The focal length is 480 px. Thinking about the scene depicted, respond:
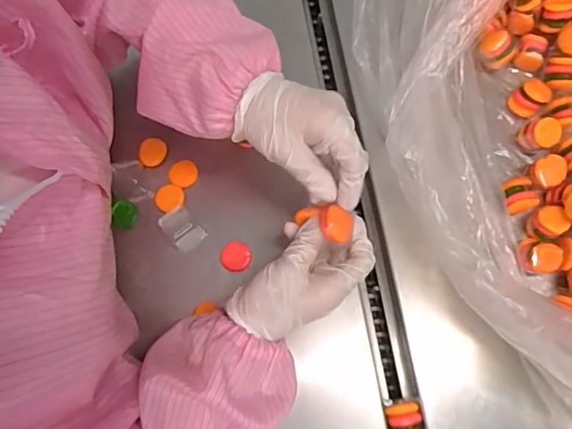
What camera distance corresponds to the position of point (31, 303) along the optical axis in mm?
252

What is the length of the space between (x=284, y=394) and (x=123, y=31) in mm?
301

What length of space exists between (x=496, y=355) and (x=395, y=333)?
0.309ft

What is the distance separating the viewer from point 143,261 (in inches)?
18.32

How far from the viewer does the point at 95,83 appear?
15.03 inches

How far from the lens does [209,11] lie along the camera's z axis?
0.363 m

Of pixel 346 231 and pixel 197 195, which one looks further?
pixel 197 195

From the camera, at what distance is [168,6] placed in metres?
0.358

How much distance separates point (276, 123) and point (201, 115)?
5.7cm

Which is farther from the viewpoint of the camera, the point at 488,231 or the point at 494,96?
the point at 494,96

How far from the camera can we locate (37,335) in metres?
0.252

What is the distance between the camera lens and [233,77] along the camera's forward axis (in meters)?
0.339

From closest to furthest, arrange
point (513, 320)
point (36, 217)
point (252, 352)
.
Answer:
point (36, 217), point (252, 352), point (513, 320)

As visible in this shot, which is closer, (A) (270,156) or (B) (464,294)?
(A) (270,156)

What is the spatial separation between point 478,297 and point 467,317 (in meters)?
0.077

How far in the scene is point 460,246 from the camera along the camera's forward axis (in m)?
0.408

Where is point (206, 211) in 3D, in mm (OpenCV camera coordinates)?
(-80, -3, 483)

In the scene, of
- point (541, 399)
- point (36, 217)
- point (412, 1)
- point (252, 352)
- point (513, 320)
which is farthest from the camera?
point (412, 1)

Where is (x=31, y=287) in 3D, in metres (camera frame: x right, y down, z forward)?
(-0.136, 0.039, 0.257)

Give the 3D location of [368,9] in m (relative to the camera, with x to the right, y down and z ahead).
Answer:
(0.086, -0.214, 0.503)

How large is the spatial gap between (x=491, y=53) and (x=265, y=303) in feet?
1.152

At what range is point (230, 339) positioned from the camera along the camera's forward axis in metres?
0.341

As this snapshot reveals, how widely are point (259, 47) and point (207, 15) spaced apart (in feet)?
0.159
